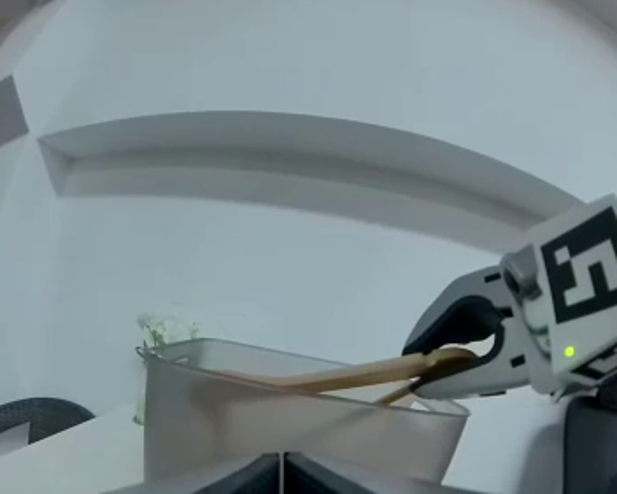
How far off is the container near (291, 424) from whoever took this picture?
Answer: Approx. 0.189 m
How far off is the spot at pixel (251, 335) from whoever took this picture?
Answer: Approx. 0.584 m
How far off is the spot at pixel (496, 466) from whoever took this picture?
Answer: Approx. 0.487 m
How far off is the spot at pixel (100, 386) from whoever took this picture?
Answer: Approx. 0.544 m
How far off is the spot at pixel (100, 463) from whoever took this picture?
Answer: Approx. 0.250 m
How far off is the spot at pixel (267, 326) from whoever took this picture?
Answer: Approx. 0.589 m
